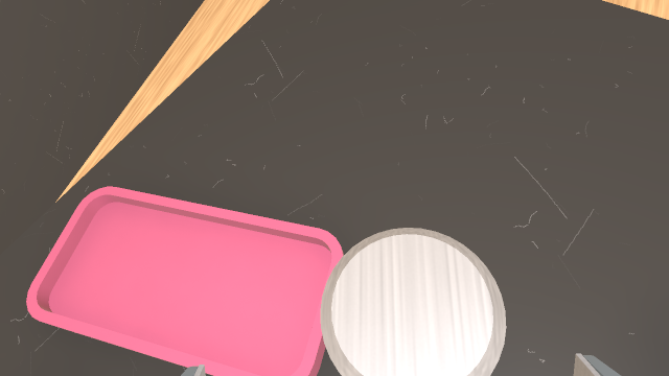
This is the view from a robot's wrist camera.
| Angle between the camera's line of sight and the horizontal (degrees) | 59 degrees |
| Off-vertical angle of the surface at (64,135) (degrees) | 0 degrees |
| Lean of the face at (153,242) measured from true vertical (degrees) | 90 degrees |
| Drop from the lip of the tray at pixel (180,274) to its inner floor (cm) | 1.1 cm |
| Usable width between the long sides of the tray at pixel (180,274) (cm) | 8.1 cm |
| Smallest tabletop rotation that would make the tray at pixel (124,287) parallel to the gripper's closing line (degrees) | 17 degrees |
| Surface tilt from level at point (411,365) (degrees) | 0 degrees |
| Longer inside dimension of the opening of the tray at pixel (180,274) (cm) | 17.6 cm |
